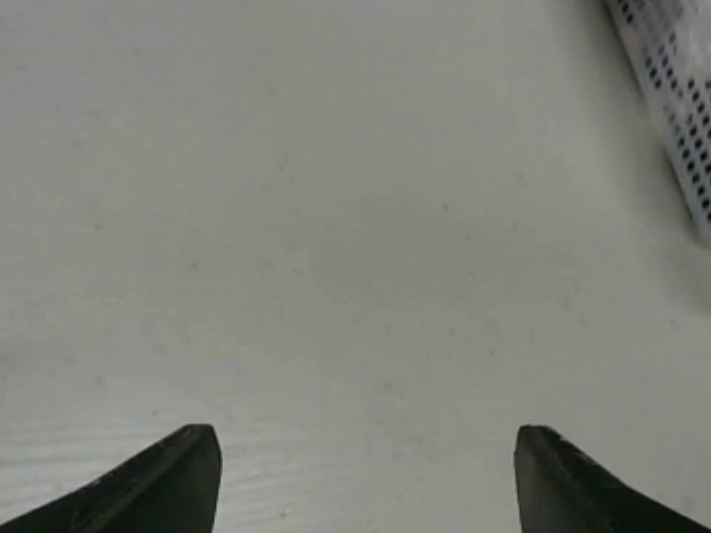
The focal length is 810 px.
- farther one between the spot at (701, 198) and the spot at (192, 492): the spot at (701, 198)
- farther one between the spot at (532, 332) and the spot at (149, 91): the spot at (532, 332)
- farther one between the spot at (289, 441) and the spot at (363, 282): the spot at (363, 282)
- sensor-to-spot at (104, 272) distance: 0.323 m
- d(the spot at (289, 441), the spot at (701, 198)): 0.399 m
